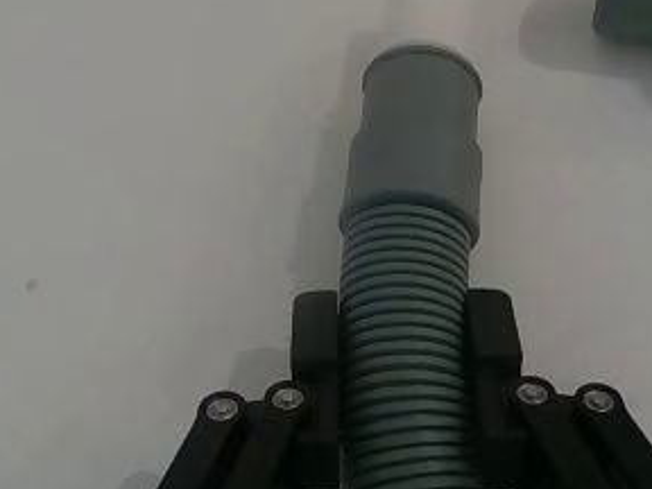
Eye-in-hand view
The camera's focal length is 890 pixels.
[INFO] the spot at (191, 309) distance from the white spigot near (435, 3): 0.072 m.
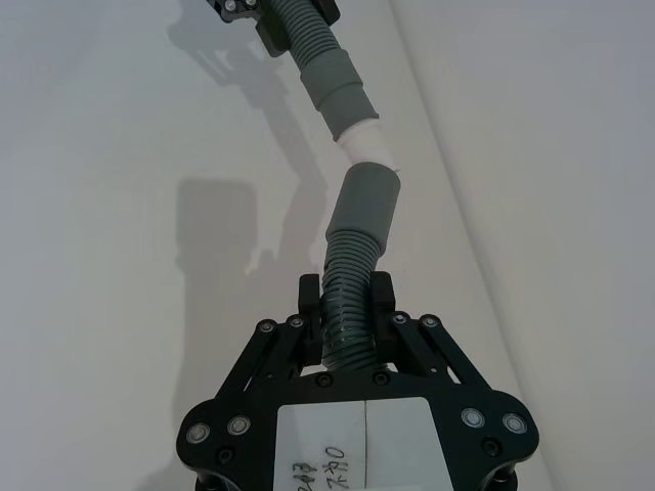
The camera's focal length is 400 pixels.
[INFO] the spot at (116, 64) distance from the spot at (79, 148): 0.065 m.
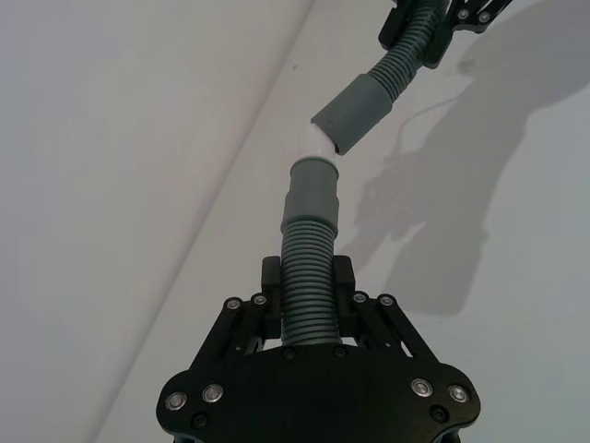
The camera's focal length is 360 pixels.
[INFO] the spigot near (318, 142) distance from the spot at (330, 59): 0.361 m.
